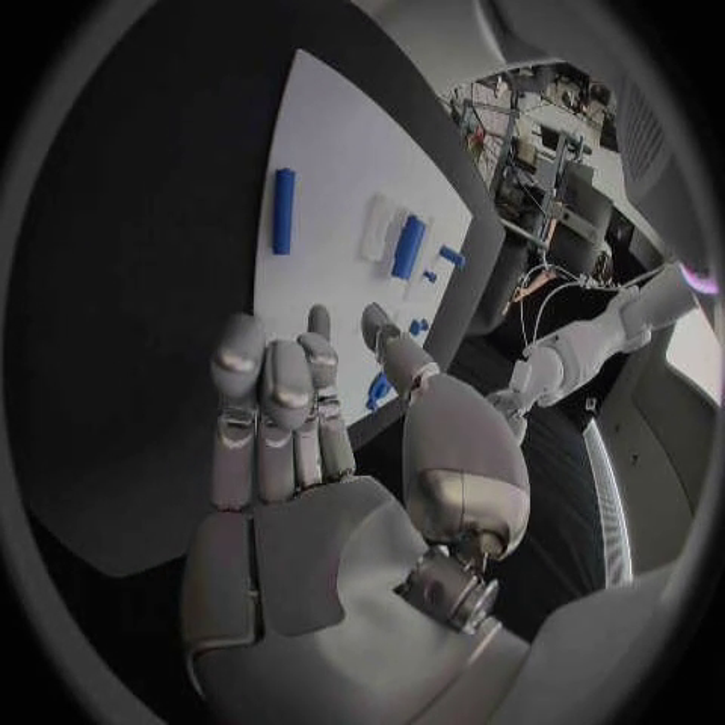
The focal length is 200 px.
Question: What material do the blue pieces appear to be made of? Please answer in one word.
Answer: Plastic

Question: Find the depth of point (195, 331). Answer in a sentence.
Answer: Point (195, 331) has a depth from the camera of 13.6 centimeters.

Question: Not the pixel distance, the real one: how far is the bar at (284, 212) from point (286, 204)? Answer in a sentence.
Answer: Taking depth into account, the bar at (284, 212) and point (286, 204) are 0.4 centimeters apart.

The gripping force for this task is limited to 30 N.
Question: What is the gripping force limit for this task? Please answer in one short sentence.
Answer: The gripping force limit is 30 N.

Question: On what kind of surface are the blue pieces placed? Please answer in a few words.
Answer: A flat white board

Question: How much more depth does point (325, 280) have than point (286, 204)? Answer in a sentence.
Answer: The depth of point (325, 280) minus the depth of point (286, 204) comes out to 7.8 centimeters.

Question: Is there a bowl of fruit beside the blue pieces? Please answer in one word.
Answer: No

